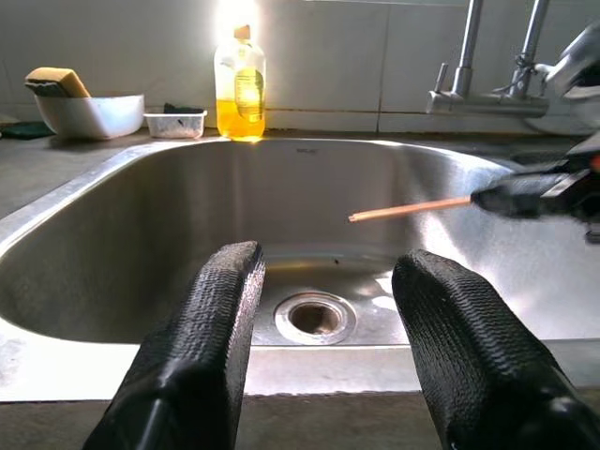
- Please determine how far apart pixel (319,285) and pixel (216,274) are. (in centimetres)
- ~49.1 cm.
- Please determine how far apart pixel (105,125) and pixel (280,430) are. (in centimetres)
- ~48.9 cm.
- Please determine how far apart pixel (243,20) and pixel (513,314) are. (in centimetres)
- ~58.6 cm.
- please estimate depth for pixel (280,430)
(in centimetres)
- ~11.3 cm.
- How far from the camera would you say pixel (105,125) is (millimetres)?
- ~491 mm.
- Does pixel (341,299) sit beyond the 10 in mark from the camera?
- Yes.
